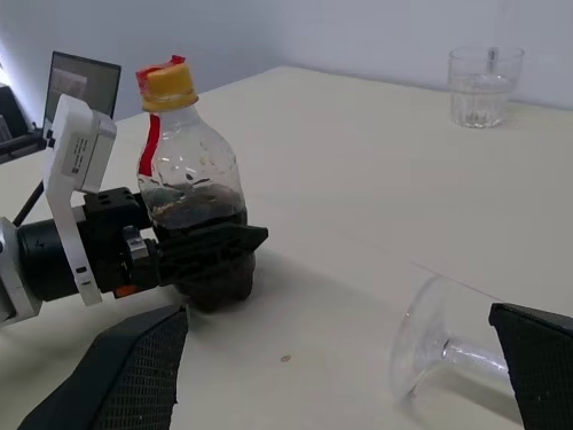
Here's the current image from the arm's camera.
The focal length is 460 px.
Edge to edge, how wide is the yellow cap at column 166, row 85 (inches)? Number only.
1.2

